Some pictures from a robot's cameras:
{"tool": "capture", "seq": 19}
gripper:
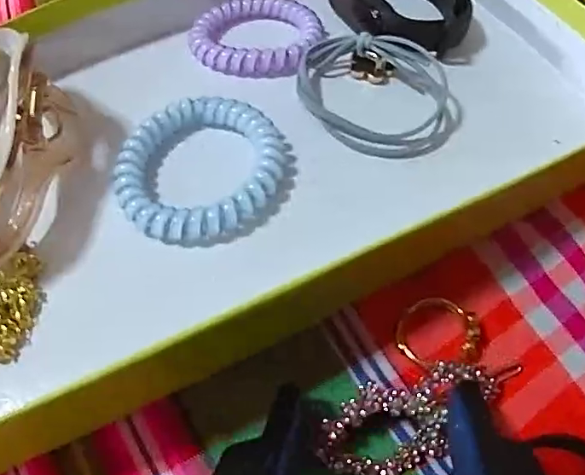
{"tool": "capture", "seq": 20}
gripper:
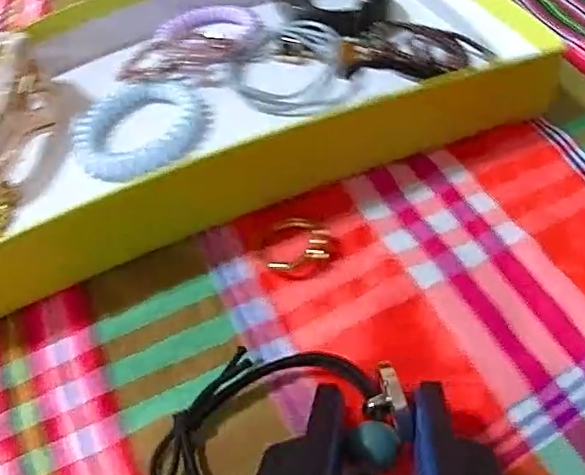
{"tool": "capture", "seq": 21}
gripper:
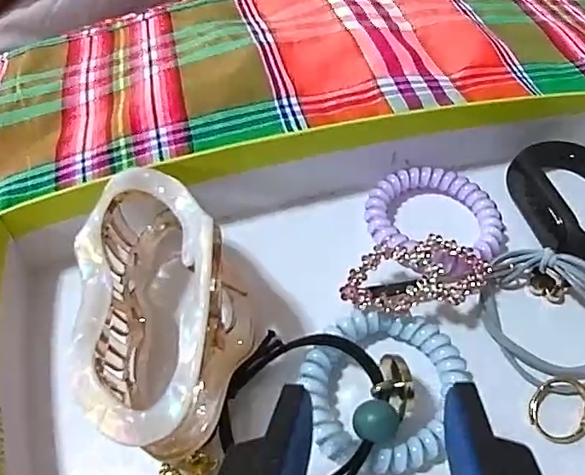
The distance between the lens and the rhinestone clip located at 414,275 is 18 cm.
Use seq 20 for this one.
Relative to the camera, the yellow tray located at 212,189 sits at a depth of 16 cm.
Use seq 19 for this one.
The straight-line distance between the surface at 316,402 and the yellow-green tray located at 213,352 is 3 cm.
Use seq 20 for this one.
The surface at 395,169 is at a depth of 18 cm.
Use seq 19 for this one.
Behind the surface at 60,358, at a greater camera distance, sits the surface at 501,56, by 7 cm.
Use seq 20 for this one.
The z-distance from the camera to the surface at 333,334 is 15 cm.
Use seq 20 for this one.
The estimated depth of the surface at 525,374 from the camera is 13 cm.
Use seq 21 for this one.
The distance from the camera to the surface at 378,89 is 25 cm.
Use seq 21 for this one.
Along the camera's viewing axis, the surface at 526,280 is 18 cm out.
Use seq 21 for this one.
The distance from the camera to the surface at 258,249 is 19 cm.
